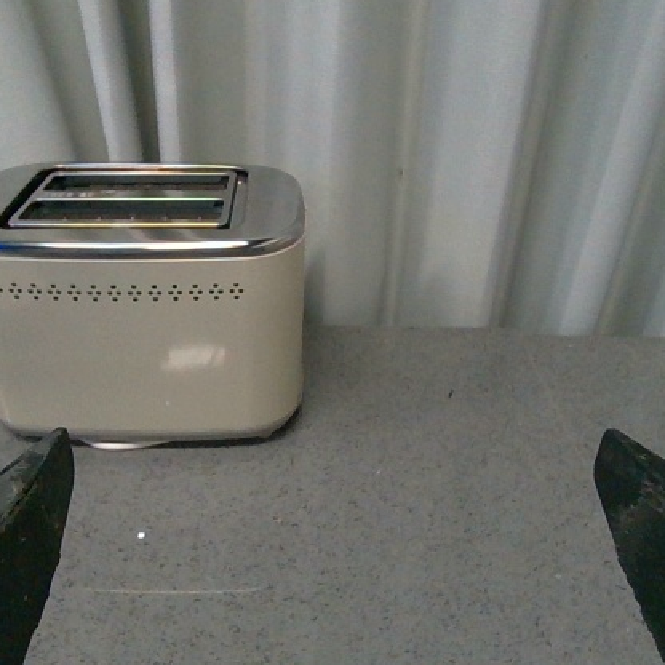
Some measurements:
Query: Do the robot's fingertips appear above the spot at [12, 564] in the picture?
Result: yes
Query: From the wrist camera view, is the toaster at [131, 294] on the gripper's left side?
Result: yes
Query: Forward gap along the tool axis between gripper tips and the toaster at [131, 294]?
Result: approximately 29 centimetres
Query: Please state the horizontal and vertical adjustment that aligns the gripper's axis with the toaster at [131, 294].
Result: 10 centimetres to the left / 13 centimetres down
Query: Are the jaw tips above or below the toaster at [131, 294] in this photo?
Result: below
